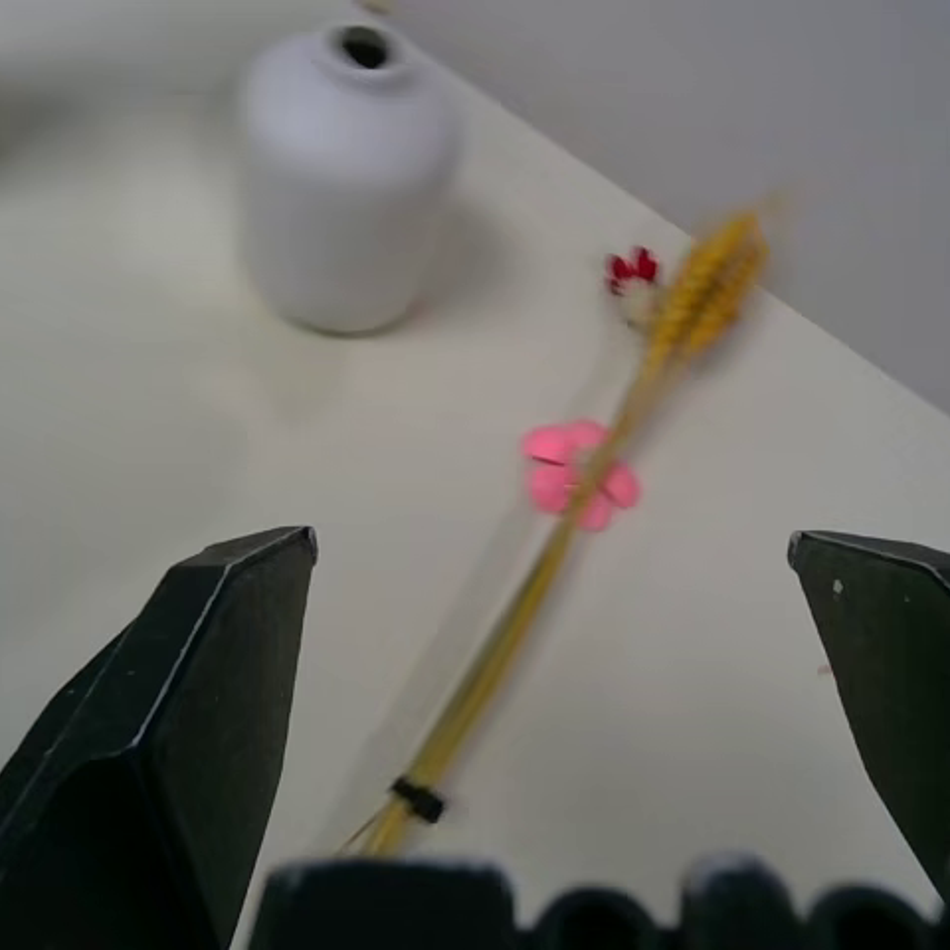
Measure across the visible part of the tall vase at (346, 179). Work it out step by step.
True size ≈ 7.0 cm
Opposite edges: (242, 179), (452, 179)
Size in pixels = 452 - 242 = 210 px
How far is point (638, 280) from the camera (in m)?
0.352
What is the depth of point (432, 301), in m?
0.319
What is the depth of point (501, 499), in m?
0.288
